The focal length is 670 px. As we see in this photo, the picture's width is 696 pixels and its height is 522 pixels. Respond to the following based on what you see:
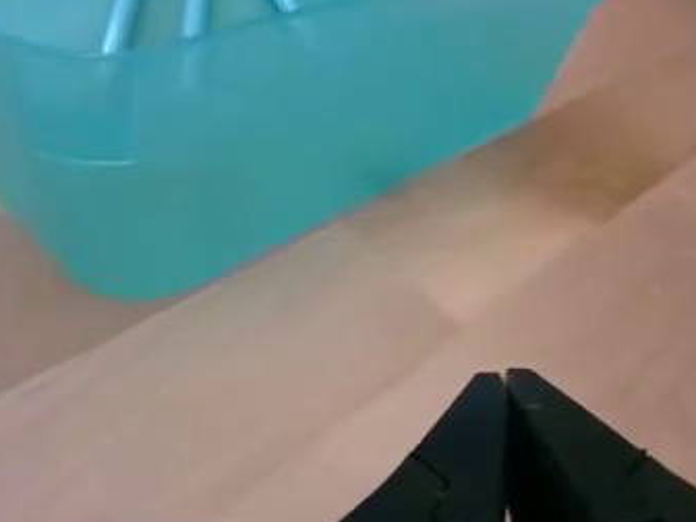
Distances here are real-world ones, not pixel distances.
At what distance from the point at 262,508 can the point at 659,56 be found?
0.272m

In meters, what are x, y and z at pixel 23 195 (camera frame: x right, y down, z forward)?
(-0.067, -0.013, 0.148)

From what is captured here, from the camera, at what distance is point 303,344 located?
157 millimetres

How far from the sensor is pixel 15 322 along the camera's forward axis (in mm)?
151

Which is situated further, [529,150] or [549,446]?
[529,150]

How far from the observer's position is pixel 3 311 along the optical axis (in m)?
0.152

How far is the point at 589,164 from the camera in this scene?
22.7 cm

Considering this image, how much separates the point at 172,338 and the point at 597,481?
0.109m

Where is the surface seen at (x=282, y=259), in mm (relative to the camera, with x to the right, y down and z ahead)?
(-16, 0, 175)

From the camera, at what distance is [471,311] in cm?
17.1

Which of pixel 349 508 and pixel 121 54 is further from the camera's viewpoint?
pixel 349 508

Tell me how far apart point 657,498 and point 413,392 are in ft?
0.298

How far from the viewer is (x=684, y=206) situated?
219 mm

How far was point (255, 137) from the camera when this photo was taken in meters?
0.139

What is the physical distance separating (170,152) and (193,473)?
0.061 meters

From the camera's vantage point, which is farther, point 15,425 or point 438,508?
point 15,425

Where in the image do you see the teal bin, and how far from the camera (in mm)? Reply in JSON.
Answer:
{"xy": [235, 121], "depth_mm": 131}

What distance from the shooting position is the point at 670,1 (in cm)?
34.8
